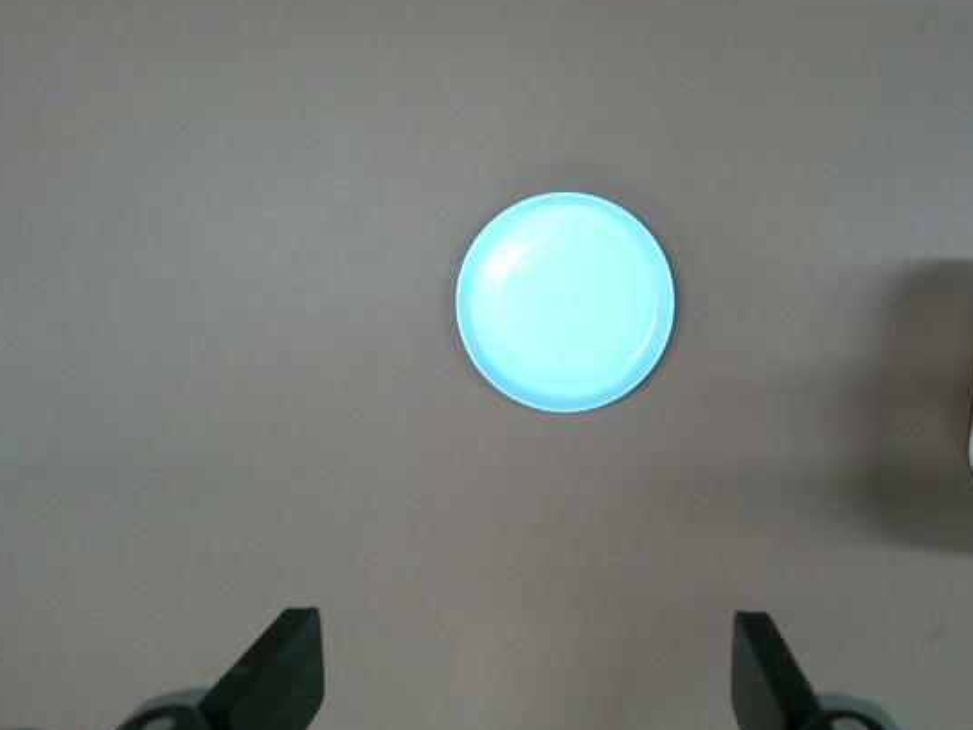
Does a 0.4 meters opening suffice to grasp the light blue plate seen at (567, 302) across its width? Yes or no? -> yes
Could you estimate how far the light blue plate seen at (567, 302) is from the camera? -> Approximately 24 inches.
